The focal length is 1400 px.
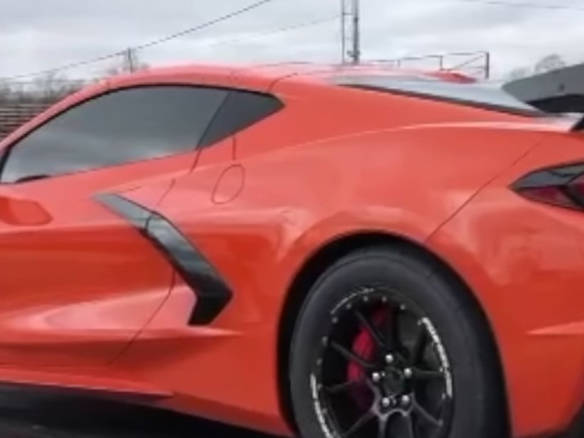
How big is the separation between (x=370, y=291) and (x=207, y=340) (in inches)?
29.4

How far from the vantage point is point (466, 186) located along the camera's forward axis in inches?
148

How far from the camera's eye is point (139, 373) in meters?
4.81

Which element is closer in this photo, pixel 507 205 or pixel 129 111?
pixel 507 205

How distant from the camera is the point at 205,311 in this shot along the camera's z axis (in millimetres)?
4490

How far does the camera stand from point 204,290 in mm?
4489

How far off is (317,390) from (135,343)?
86 cm

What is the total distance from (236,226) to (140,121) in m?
0.81

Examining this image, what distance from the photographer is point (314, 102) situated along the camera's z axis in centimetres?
441

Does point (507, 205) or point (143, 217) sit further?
point (143, 217)

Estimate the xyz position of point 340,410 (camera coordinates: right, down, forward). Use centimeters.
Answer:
(14, 58, 417)

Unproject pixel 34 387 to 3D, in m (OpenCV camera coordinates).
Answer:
(-0.97, 0.64, 5.36)

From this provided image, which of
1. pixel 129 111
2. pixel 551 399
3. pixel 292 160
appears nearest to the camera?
pixel 551 399

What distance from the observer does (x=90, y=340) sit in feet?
16.2

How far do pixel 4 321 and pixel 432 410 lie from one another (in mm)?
2096

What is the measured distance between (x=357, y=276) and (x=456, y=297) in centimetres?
36

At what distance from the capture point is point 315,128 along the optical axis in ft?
14.3

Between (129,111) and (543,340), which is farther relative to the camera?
(129,111)

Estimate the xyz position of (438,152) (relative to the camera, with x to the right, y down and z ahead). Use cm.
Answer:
(41, -18, 387)

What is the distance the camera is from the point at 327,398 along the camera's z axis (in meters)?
4.16

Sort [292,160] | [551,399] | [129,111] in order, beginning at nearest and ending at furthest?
[551,399] < [292,160] < [129,111]

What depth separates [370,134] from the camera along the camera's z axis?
4129 mm

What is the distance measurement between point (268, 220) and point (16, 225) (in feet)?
4.59
